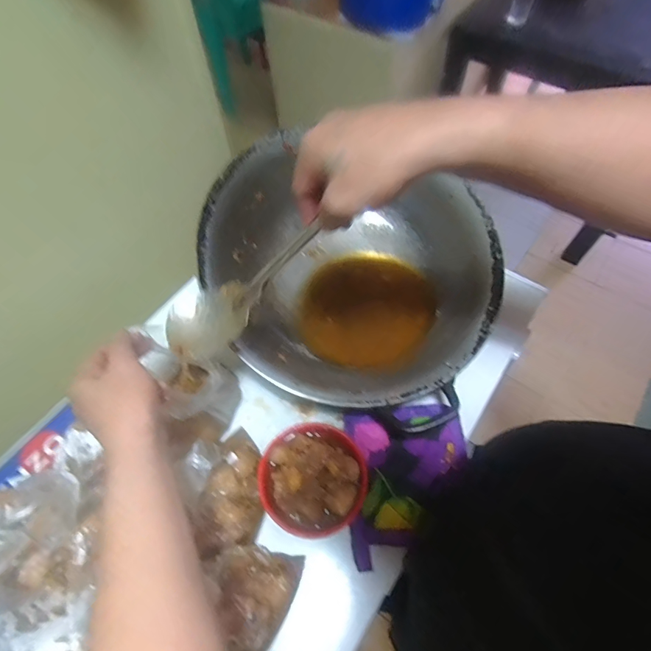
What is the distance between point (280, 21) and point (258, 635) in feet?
4.885

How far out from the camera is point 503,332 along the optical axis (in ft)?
2.150

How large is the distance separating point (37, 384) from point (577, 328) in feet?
5.708

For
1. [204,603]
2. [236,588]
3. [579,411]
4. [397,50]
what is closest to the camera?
[204,603]

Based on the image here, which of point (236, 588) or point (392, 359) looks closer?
point (236, 588)

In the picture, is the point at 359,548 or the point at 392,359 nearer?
the point at 359,548

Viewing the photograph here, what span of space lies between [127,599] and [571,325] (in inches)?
68.56

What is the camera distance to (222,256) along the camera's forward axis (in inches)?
23.33

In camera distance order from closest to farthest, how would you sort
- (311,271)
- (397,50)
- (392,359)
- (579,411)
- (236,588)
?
(236,588), (392,359), (311,271), (397,50), (579,411)

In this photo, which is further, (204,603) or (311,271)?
(311,271)

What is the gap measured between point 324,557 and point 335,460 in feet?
0.954

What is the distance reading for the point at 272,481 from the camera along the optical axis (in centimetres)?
48.9

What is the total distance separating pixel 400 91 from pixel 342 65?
0.663 feet

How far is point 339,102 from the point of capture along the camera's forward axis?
1433 millimetres

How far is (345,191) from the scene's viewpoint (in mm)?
302

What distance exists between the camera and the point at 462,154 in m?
0.276

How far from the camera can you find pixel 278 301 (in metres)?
0.644

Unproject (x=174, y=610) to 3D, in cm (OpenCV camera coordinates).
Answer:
(-10.3, 19.5, 28.4)

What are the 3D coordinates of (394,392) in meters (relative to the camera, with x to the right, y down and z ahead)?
(0.088, 0.086, 0.534)

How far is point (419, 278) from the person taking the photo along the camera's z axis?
2.220 ft

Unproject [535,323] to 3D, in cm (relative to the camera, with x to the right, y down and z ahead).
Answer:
(81.2, -0.7, 161.2)

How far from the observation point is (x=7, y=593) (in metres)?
0.434

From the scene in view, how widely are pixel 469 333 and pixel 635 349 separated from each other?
1.398 meters
